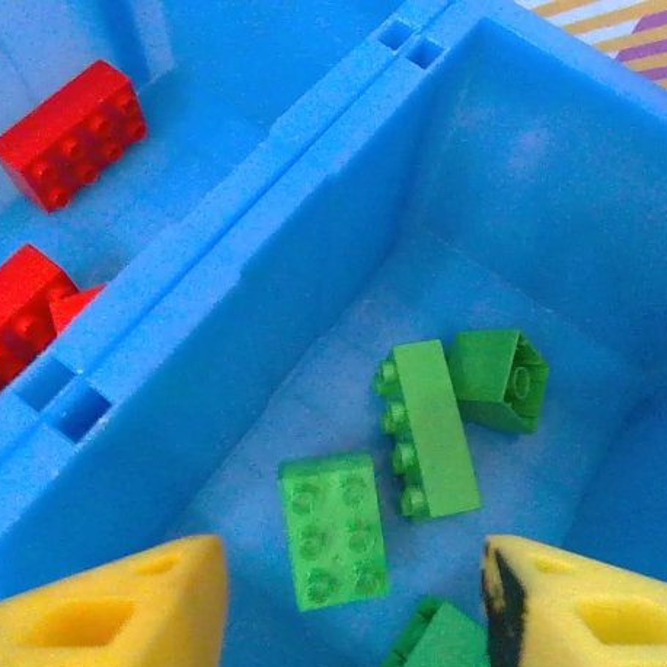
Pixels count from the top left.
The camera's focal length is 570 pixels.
### Are the gripper and the green lego near (433,465) aligned to within 4 centimeters? (yes/no)
No.

### Work out how far left or right the glossy blue bin near (504,181) is from the claw.
Right: 5.7 centimeters.

### Relative to the gripper, how far over to the left or right is the small green plastic brick near (326,494)?
Left: 0.7 centimeters.

### Given the wrist camera frame, should the end effector be moved up or down to point directly at the glossy blue bin near (504,181)?
Up.

### Teleop check — nudging the hand 10 centimeters forward, would it still be short of the small green plastic brick near (326,494)? (yes/no)
No.

